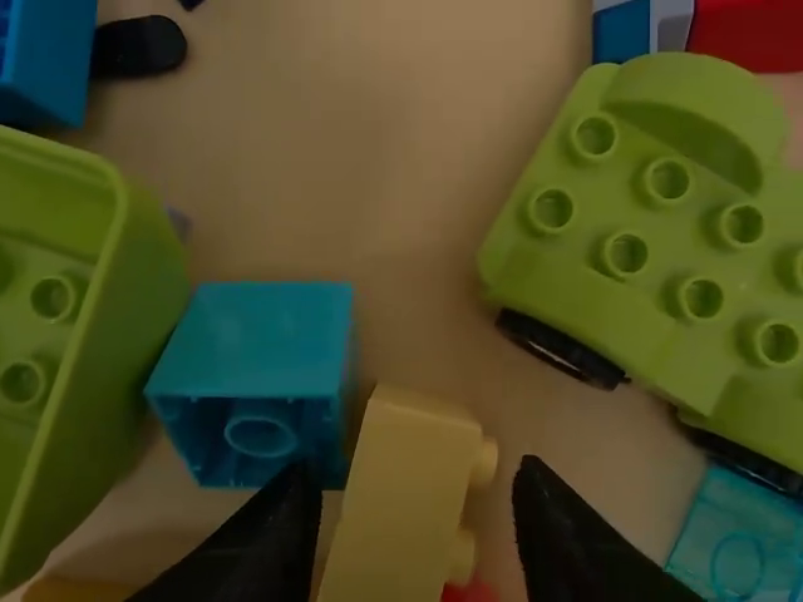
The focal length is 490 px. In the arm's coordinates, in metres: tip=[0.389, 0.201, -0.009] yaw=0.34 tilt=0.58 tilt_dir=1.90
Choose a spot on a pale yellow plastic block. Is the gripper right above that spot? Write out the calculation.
Pale yellow plastic block: pixel (403, 497)
Spot straight below the gripper: (414, 483)
Error right in the image: about -0.002 m
Error up in the image: about 0.002 m
Image right, in the arm's axes = (cos(yaw), sin(yaw)) = (cos(0.34), sin(0.34)) = (0.943, 0.333)
Image up, in the arm's axes = (-sin(yaw), cos(yaw)) = (-0.333, 0.943)
Move = error right * image right + error up * image up = -0.002 * (0.943, 0.333) + 0.002 * (-0.333, 0.943) = (-0.003, 0.001) m
New position = tip + move = (0.389, 0.201) + (-0.003, 0.001) = (0.386, 0.202) m
Length of the move = sqrt((-0.003)^2 + 0.001^2) = 0.003 m
Lined up (within 0.02 m)? 0.003 < 0.02, so yes
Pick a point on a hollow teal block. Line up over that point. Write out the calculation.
Hollow teal block: pixel (261, 332)
Spot straight below the gripper: (414, 483)
Error right in the image: about -0.029 m
Error up in the image: about 0.029 m
Image right, in the arm's axes = (cos(yaw), sin(yaw)) = (cos(0.34), sin(0.34)) = (0.943, 0.333)
Image up, in the arm's axes = (-sin(yaw), cos(yaw)) = (-0.333, 0.943)
Move = error right * image right + error up * image up = -0.029 * (0.943, 0.333) + 0.029 * (-0.333, 0.943) = (-0.037, 0.018) m
New position = tip + move = (0.389, 0.201) + (-0.037, 0.018) = (0.352, 0.219) m
Length of the move = sqrt((-0.037)^2 + 0.018^2) = 0.041 m
Lined up already (within 0.02 m)? 0.041 >= 0.02, so no
